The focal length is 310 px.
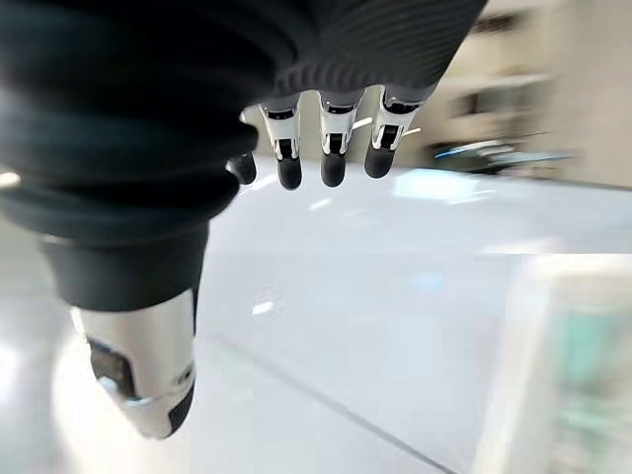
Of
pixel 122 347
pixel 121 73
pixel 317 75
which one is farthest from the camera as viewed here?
pixel 317 75

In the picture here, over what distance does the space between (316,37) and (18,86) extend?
0.190 feet

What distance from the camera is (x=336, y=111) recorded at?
0.152 metres

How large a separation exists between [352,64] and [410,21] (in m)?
0.018

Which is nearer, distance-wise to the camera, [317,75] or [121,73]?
[121,73]

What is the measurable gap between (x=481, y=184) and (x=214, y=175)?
2.350 feet

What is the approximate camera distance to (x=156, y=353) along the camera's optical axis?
71 mm

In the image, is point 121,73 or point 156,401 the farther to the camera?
point 156,401

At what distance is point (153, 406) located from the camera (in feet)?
0.314

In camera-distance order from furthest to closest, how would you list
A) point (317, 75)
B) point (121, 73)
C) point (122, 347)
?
point (317, 75) → point (122, 347) → point (121, 73)

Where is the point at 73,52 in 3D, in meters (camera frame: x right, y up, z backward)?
(-0.030, 0.026, -0.041)

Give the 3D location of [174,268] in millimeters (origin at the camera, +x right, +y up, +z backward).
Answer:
(-25, -3, -62)

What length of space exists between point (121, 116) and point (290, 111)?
0.393 feet

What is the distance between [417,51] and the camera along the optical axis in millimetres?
82

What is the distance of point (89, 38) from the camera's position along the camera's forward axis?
0.132 ft

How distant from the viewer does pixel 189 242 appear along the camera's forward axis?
0.064 meters

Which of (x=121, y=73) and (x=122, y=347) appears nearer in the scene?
(x=121, y=73)

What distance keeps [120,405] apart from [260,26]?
10.6 centimetres

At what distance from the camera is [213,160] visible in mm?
60

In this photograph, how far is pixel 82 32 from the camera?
4.0cm

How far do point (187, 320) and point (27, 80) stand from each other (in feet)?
0.176

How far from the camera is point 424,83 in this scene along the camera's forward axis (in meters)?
0.098

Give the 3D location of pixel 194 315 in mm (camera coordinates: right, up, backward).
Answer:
(-28, -17, -82)
